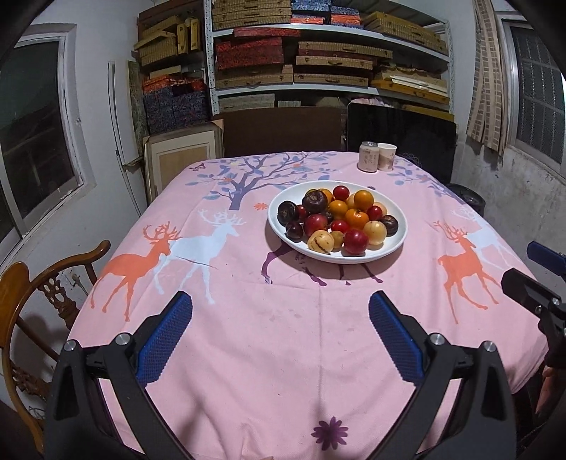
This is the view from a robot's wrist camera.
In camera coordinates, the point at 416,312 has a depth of 9.1 in.
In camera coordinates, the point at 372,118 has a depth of 48.7 in.
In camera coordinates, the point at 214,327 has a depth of 9.3 in.
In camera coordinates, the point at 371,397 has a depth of 6.0 in.
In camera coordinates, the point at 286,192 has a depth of 17.6 in.
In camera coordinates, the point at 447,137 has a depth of 49.3 in.
